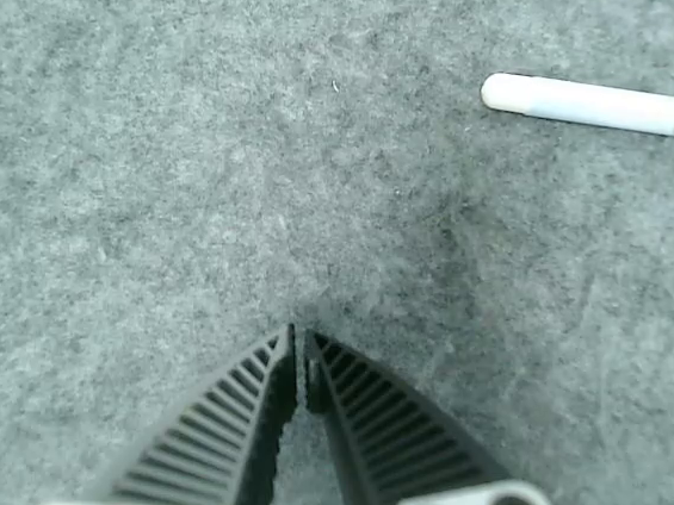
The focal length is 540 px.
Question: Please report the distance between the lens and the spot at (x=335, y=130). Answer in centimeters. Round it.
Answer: 17 cm

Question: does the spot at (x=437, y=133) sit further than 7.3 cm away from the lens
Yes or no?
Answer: Yes

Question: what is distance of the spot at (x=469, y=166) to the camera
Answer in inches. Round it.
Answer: 7 in

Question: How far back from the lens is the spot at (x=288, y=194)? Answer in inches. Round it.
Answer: 6 in

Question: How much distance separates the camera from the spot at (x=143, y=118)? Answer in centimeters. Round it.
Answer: 17 cm

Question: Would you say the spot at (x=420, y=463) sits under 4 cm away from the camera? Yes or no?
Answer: No

